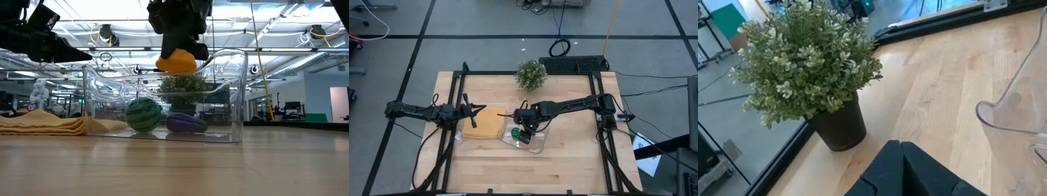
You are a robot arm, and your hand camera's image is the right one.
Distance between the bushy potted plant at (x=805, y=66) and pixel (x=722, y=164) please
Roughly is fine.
93 in

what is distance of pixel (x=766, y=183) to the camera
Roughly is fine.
17 in

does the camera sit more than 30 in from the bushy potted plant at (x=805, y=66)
nope

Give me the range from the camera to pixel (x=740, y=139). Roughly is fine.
111 in

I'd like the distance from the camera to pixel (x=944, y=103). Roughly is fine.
18 in

